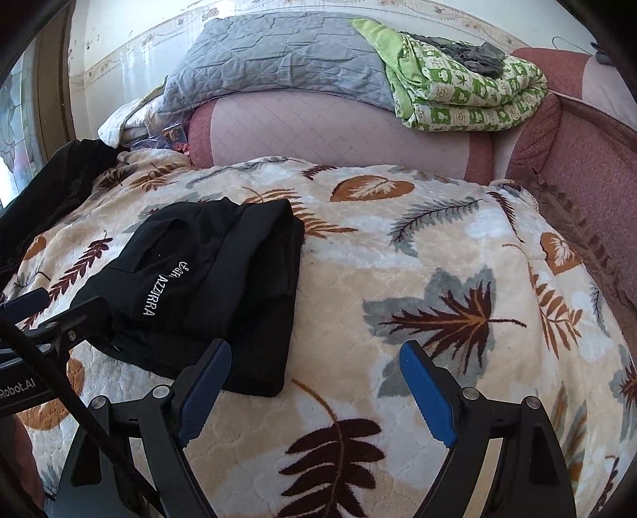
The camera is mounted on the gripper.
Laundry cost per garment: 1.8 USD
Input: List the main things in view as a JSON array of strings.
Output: ["folded black garment with white lettering", "leaf-patterned bedspread", "grey quilted cover", "green and white patterned cloth", "pink padded backrest", "dark cloth at the left", "black gripper with blue pads"]
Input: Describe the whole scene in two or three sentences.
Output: A folded black garment with white lettering lies on a cream leaf-patterned bedspread, with black gripper jaws with blue pads in the foreground. Behind it are a grey quilted cover and a green and white patterned cloth piled on a pink padded backrest. Another dark cloth hangs at the left edge of the bedspread.
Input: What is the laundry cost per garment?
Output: The laundry cost is 1.8 USD per garment.
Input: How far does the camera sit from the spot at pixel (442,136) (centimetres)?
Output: It's 42.5 centimetres away.
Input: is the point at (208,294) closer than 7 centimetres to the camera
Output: nope
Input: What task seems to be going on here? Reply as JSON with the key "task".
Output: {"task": "folding or handling a black garment on a bed"}
